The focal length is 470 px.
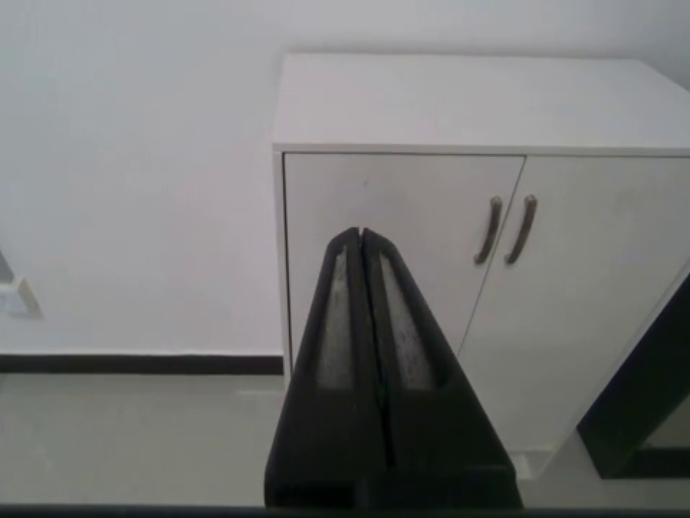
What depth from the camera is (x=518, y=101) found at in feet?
1.821

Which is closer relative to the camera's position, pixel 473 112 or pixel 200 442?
pixel 473 112

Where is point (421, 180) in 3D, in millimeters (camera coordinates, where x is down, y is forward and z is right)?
(-80, 488, 78)

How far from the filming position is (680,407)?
0.825m

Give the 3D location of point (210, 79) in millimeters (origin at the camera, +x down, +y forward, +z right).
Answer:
(-261, 682, -196)

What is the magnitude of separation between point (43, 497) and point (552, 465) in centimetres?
105.0

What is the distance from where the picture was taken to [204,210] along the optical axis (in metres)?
0.829

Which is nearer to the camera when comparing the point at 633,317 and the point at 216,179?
the point at 633,317

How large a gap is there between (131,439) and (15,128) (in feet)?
2.210

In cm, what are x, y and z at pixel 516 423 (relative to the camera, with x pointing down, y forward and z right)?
(28.9, 83.7, 30.0)

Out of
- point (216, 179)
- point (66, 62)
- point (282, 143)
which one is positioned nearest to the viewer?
point (282, 143)

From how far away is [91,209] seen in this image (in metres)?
0.811

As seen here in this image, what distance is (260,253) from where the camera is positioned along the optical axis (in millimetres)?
904

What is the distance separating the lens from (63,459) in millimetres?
971

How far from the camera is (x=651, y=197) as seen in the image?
52.7cm

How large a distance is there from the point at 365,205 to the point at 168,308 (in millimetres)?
649

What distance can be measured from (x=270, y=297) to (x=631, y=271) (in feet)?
2.100

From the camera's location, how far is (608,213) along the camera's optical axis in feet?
1.765

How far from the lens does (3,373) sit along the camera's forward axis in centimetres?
108.9

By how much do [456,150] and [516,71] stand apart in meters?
0.248

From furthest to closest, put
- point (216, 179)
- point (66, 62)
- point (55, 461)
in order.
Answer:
point (55, 461) → point (216, 179) → point (66, 62)

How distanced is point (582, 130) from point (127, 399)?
1.051 metres

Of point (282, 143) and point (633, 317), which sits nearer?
point (282, 143)
